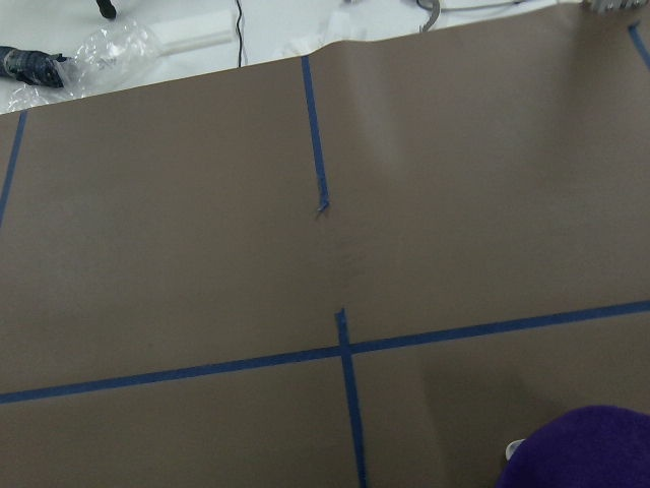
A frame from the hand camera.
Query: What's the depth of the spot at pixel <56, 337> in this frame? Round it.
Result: 50 centimeters
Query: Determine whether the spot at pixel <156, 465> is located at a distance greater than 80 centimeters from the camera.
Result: No
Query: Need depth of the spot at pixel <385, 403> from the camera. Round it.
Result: 42 centimeters
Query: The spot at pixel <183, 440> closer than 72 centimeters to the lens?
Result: Yes
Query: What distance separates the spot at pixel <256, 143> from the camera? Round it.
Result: 57 centimeters
